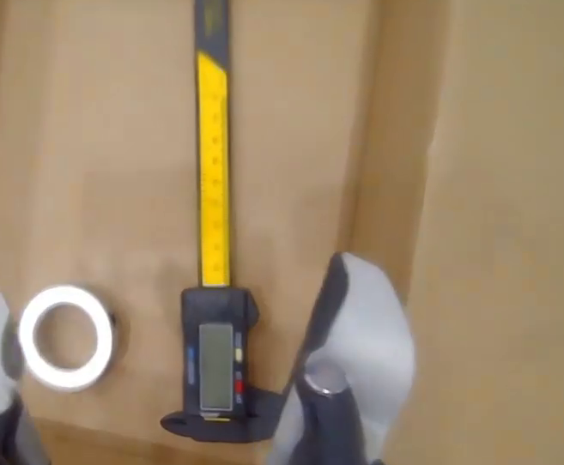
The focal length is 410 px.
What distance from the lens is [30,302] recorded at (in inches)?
7.06

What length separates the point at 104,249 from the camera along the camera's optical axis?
0.651ft

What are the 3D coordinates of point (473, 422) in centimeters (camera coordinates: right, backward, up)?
(6.3, -14.6, -6.3)

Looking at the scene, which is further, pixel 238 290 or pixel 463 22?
pixel 238 290

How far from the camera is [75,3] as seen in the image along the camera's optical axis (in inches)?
8.20

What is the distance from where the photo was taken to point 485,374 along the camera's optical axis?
0.485ft

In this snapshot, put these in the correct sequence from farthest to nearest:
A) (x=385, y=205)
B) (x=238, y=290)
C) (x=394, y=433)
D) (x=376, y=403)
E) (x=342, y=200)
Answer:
(x=342, y=200) > (x=238, y=290) > (x=385, y=205) > (x=394, y=433) > (x=376, y=403)

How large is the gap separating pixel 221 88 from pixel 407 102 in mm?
84

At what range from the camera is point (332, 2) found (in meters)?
0.216

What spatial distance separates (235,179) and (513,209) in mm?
110

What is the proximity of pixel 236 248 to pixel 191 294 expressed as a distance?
0.033 m

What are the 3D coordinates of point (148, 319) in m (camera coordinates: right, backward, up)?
(-0.066, -0.197, -0.043)

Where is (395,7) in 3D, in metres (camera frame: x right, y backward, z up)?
(0.044, -0.192, 0.090)

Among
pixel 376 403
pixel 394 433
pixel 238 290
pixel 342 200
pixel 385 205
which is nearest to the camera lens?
pixel 376 403

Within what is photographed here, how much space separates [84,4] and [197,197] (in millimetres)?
118

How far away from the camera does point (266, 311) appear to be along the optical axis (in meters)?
0.201

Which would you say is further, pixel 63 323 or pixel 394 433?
pixel 63 323

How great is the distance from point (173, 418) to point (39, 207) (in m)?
0.131

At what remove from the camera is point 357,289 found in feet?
0.320

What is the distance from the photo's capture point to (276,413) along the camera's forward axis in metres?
0.189

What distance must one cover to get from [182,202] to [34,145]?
0.086 meters

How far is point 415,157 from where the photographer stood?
0.147 metres

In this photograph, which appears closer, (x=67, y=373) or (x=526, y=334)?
(x=526, y=334)
